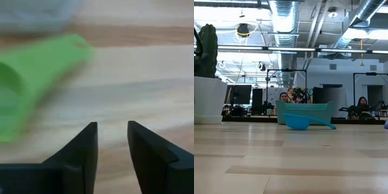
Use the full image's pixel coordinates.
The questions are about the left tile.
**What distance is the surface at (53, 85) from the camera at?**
17.9 centimetres

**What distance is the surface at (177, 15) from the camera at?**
25.4 centimetres

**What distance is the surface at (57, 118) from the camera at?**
17.1 centimetres

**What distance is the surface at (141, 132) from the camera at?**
8.6 centimetres

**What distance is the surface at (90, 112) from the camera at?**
18.2 centimetres

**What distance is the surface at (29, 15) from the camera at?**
17.1 centimetres

